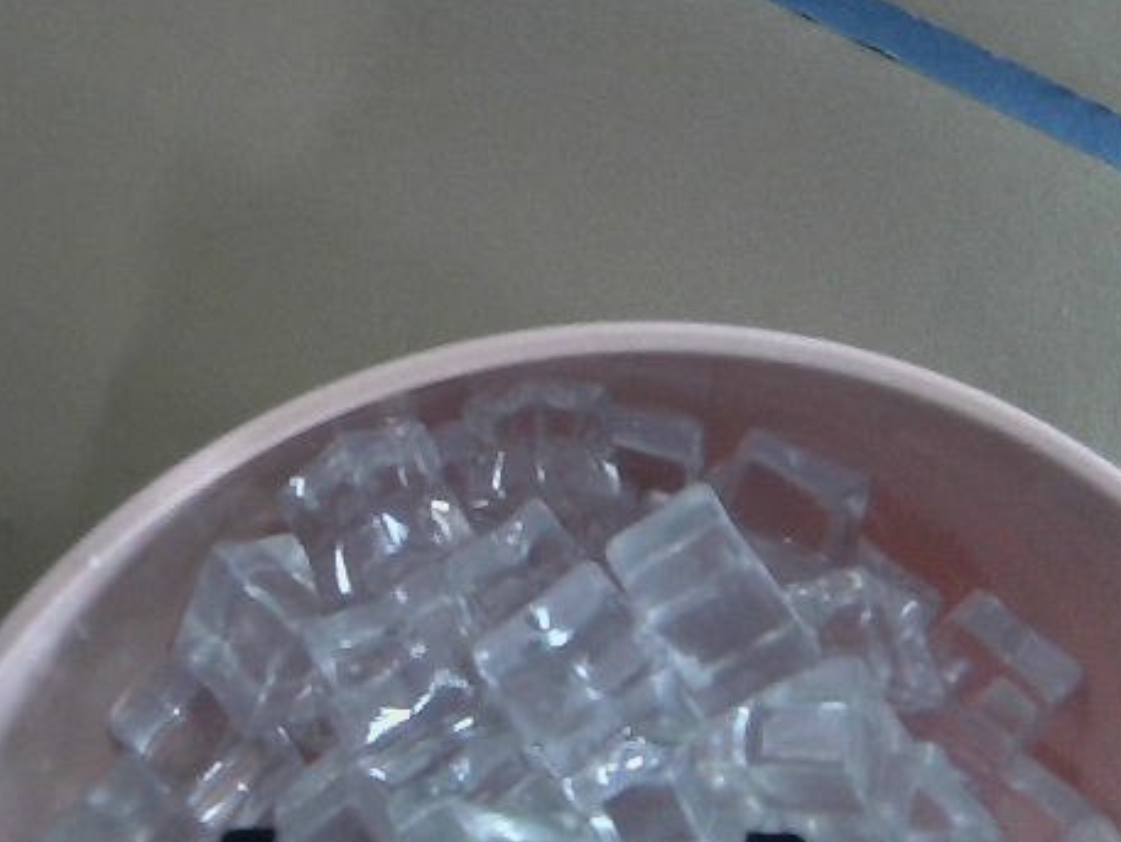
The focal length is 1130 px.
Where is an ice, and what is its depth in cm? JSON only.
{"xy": [685, 563], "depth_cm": 17.2}
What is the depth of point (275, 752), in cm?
18.5
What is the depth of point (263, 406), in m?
0.235
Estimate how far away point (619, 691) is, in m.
0.164
